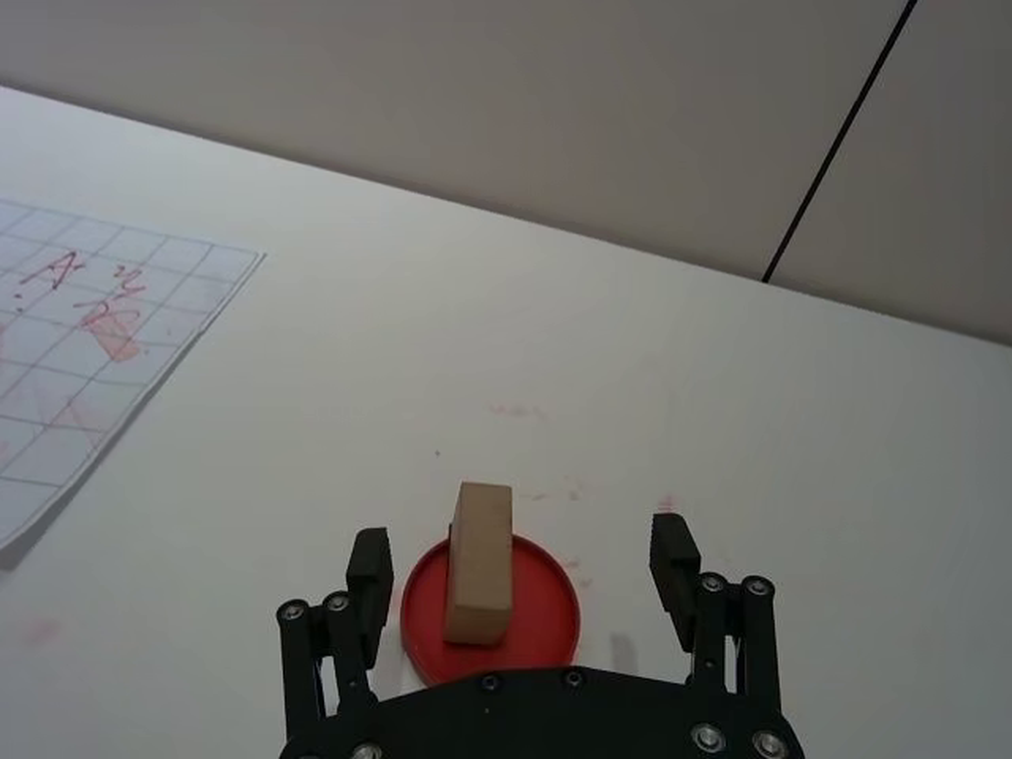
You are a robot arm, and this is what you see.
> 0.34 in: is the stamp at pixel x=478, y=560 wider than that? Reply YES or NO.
YES
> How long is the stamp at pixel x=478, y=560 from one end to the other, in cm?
I'd guess 5.5 cm.
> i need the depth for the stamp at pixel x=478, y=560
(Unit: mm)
That's 211 mm.
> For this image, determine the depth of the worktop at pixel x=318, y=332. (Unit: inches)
Its depth is about 12.5 in.
